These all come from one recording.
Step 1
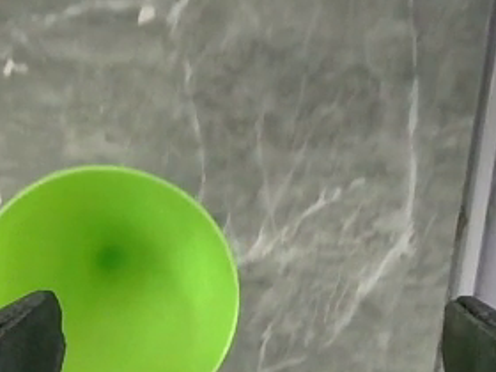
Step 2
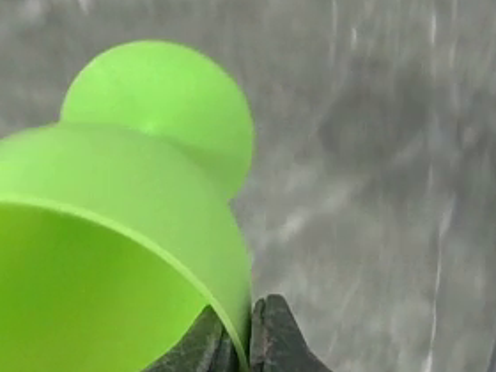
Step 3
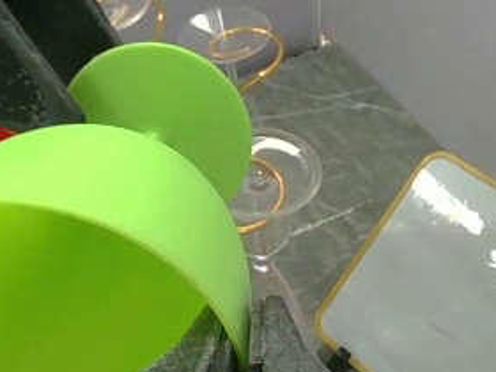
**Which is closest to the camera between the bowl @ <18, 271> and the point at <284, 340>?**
the point at <284, 340>

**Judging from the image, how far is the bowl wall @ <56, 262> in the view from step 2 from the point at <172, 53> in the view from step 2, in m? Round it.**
0.10 m

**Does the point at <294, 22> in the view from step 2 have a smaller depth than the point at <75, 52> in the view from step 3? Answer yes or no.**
no

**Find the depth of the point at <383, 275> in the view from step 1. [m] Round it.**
0.40 m

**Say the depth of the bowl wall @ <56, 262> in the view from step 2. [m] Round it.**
0.19 m

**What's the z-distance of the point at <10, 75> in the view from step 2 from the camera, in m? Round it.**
0.46 m

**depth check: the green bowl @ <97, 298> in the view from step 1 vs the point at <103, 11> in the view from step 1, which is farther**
the point at <103, 11> in the view from step 1

